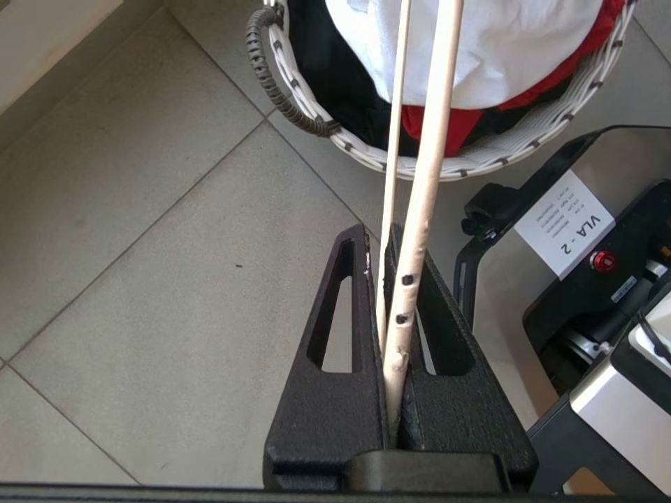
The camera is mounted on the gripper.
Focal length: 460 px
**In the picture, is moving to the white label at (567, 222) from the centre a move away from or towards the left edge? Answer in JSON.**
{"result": "away from"}

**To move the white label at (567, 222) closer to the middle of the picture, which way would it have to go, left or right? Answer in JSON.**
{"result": "left"}

